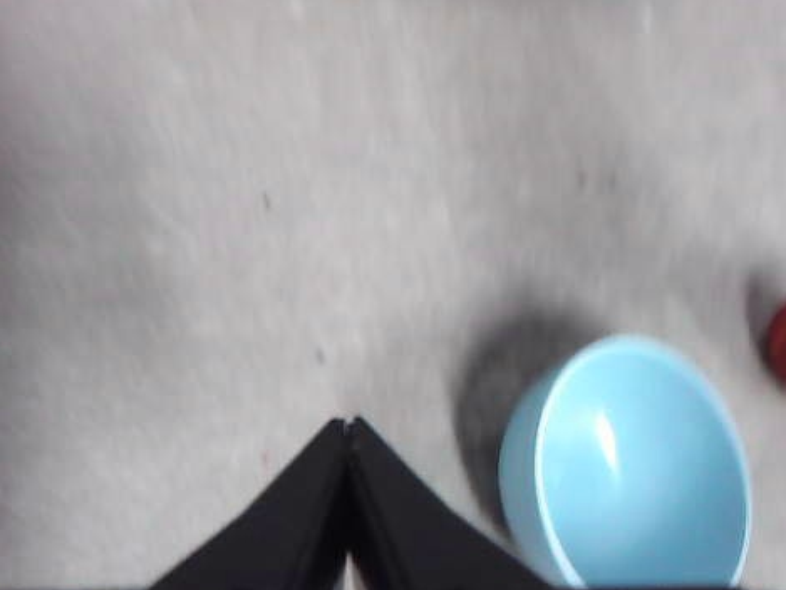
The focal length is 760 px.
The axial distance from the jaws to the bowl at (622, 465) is 21.7cm.
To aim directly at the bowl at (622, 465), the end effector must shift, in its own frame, down.
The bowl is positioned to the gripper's right.
